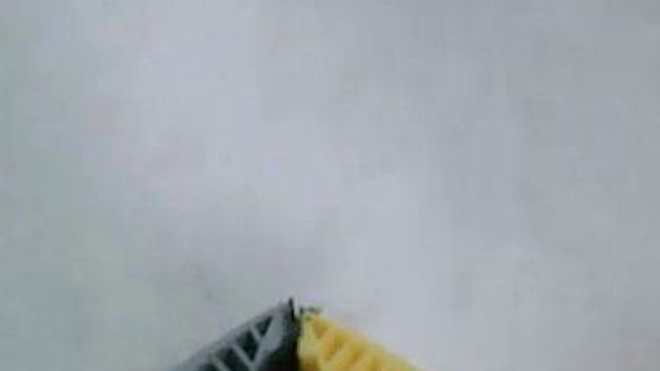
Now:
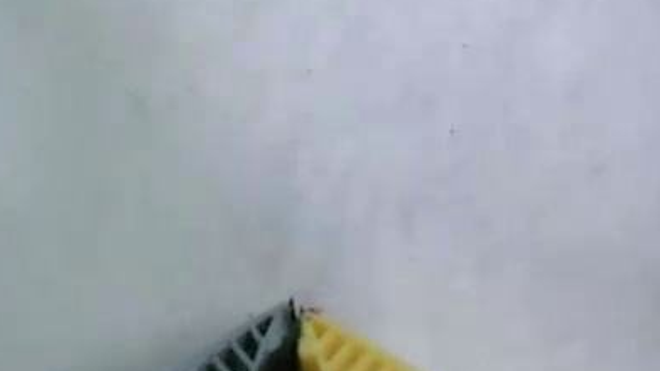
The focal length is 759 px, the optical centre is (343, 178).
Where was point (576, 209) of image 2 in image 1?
[360, 203]
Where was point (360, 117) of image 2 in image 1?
[140, 165]
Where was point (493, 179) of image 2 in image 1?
[278, 194]
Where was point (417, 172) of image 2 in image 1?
[206, 205]
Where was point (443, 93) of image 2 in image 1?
[214, 123]
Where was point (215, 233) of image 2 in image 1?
[21, 313]
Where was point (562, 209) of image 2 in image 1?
[348, 207]
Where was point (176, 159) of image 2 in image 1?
out of view
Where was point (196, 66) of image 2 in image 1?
out of view
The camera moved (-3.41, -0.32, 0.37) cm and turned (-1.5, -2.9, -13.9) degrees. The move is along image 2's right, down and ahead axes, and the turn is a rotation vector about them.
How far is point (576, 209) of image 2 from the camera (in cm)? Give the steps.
Same point in image 1: (360, 203)
Lens distortion: small
With the camera's turn undone = (360, 203) rotated by (1.5, 2.9, 13.9) degrees = (394, 191)
Shift in x = 394 - 576 = -182 px
Pixels from centre = 394 - 343 = 51 px
Depth = (focal length * move right - pixels from centre * move ahead) / shift = (759 * (-3.41) - 51 * 0.37) / (-182) = (-2588.19 - 18.87) / (-182) = -2607.06 / (-182) = 14.3 cm
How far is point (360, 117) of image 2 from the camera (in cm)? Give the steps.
Same point in image 1: (140, 165)
Lens distortion: small
With the camera's turn undone = (140, 165) rotated by (1.5, 2.9, 13.9) degrees = (191, 102)
Shift in x = 191 - 360 = -169 px
Pixels from centre = 191 - 343 = -152 px
Depth = (focal length * move right - pixels from centre * move ahead) / shift = (759 * (-3.41) - (-152) * 0.37) / (-169) = (-2588.19 - (-56.24)) / (-169) = -2531.95 / (-169) = 15.0 cm
